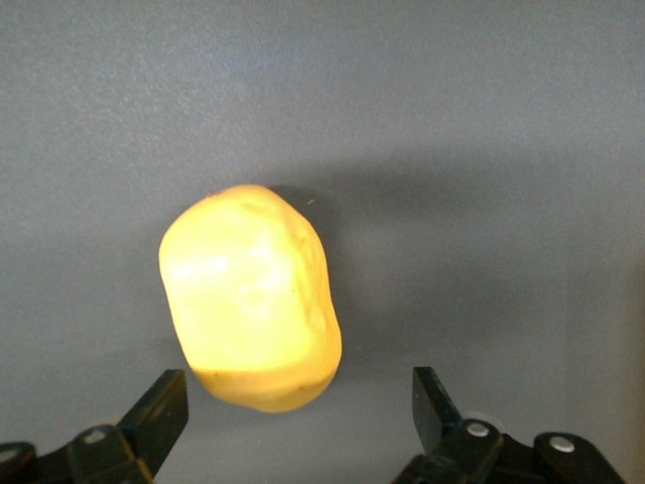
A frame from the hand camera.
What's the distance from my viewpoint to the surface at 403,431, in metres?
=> 0.204 m.
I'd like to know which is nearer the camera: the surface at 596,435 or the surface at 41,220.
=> The surface at 41,220.
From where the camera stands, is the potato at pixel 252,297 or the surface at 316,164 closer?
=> The potato at pixel 252,297.
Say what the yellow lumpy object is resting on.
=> a plain grey surface
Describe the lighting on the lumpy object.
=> Strong light overexposes much of the object, leaving its lower edge darker.
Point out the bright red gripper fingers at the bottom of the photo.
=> The gripper fingers at the bottom are black, not red.
